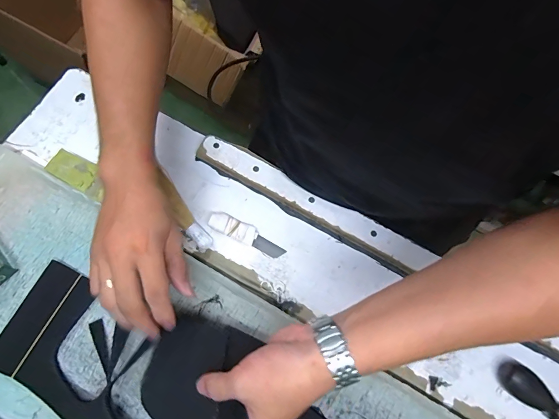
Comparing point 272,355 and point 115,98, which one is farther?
point 115,98

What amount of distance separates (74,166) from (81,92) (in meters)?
0.143

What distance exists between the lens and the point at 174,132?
49.3 cm

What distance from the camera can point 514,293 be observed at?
0.267m

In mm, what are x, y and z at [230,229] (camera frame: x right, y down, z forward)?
(-65, 26, 447)

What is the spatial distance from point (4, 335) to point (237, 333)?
0.838ft

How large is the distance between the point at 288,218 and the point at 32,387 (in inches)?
13.84

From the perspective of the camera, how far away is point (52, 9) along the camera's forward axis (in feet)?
5.143

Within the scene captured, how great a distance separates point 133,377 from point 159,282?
0.148 meters

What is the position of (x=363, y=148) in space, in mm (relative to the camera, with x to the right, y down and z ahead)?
(71, -53, 307)

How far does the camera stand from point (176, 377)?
1.102 feet

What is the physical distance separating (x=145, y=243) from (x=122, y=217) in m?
0.040

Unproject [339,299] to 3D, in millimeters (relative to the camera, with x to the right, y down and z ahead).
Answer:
(74, 114, 451)

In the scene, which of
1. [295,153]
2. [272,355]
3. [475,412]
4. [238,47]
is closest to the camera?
[272,355]

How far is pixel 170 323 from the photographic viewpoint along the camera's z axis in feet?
1.027

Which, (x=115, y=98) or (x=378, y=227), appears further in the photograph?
(x=378, y=227)

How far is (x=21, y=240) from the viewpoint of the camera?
387 millimetres

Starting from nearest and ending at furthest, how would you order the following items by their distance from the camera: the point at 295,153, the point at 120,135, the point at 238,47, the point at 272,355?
the point at 272,355 → the point at 120,135 → the point at 295,153 → the point at 238,47

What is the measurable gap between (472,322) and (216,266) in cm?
27.9

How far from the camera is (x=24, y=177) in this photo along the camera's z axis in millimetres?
410

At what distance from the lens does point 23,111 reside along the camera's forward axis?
186.9 centimetres

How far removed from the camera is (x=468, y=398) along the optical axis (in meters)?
0.439

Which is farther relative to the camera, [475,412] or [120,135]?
[475,412]
